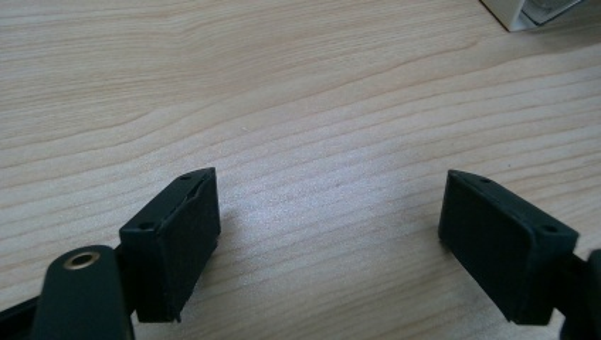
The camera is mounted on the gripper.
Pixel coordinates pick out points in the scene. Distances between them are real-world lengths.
the spot at pixel (71,231) distance from the spot at pixel (60,34) - 10.7 cm
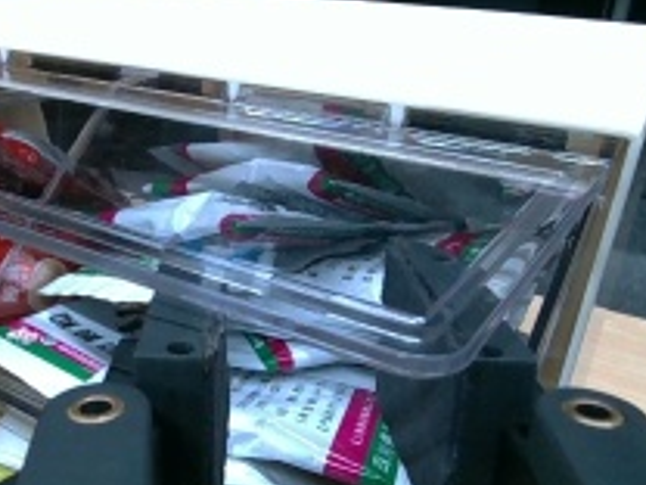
the spot at pixel (545,455) distance from the spot at pixel (442,150) - 8.6 cm
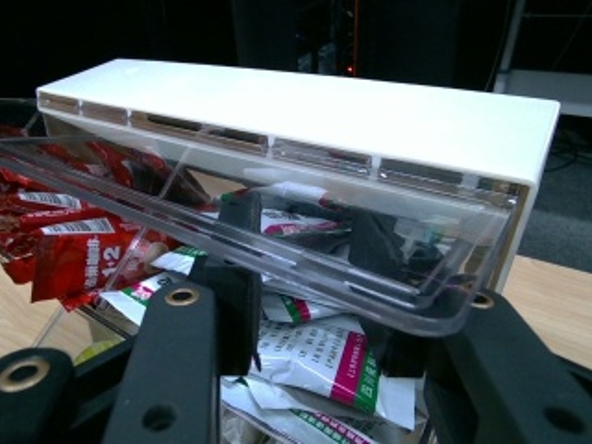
the spot at pixel (98,124) distance from the spot at pixel (267,370) - 16.1 cm
